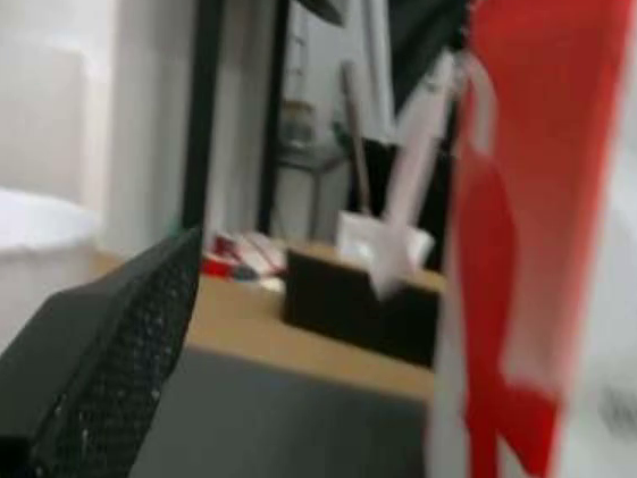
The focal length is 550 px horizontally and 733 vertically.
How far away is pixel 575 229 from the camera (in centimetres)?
17.5

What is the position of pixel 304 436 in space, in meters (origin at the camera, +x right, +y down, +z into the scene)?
(-0.012, 0.134, 0.501)

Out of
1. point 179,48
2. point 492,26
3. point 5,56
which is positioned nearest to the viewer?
point 492,26

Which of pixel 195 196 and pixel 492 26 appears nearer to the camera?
pixel 492 26

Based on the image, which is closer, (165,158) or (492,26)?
(492,26)

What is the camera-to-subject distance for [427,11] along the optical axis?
50.96 inches

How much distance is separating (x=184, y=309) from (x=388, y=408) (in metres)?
0.479

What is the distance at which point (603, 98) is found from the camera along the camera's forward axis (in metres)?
0.163

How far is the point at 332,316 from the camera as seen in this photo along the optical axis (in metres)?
0.702

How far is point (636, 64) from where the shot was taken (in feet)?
0.526

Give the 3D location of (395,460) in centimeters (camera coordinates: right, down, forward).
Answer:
(6.9, 14.8, 48.5)

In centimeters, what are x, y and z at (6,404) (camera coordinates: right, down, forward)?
(-4.0, 1.6, 7.6)

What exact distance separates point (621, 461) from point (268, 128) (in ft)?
4.317

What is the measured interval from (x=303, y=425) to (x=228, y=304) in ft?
0.890

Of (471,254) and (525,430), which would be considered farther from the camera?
(471,254)

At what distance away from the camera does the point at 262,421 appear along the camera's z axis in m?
0.515

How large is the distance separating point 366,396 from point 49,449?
0.526 meters

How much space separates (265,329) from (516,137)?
520 millimetres

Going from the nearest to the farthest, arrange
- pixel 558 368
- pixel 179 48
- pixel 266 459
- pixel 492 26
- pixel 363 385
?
pixel 558 368
pixel 492 26
pixel 266 459
pixel 363 385
pixel 179 48

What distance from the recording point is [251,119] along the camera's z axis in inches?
51.71

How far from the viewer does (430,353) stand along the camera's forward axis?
2.164ft

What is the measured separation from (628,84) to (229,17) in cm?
97.7

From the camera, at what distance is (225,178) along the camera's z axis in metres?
1.187
